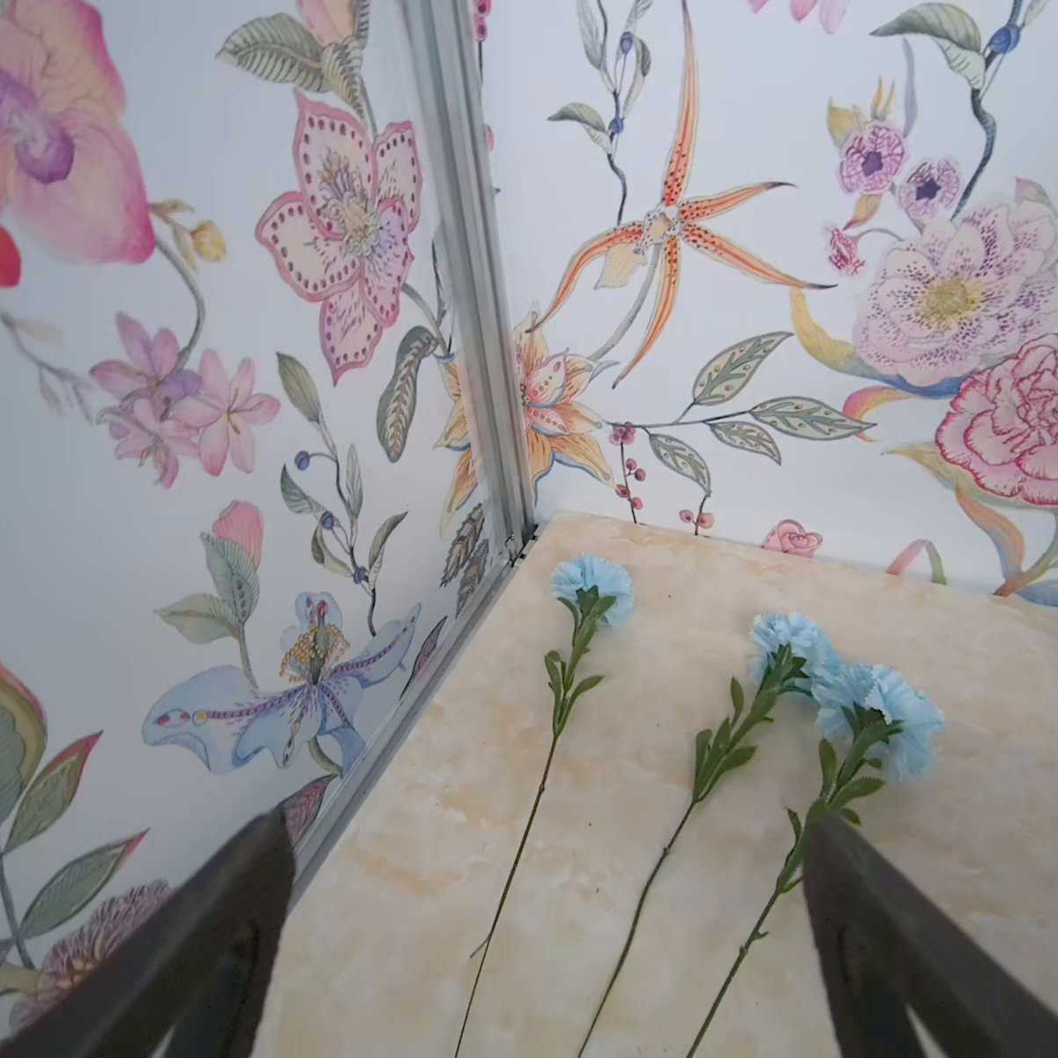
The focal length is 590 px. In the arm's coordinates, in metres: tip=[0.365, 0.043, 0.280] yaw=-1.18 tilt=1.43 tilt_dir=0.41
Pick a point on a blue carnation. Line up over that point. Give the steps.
Blue carnation: at (588, 570)
Going straight down, the gripper lands: below the image
Error right in the image ≈ 0.013 m
Error up in the image ≈ 0.319 m
Image right, in the arm's axes = (cos(yaw), sin(yaw)) = (cos(-1.18), sin(-1.18)) = (0.381, -0.925)
Image up, in the arm's axes = (-sin(yaw), cos(yaw)) = (0.925, 0.381)
Move = error right × image right + error up × image up = 0.013 × (0.381, -0.925) + 0.319 × (0.925, 0.381) = (0.300, 0.110) m
Goal = tip + move = (0.365, 0.043) + (0.300, 0.110) = (0.665, 0.153) m
Length of the move = √(0.300² + 0.110²) = 0.320 m
Lined up to begin with (within 0.02 m)? 0.320 ≥ 0.02, so no
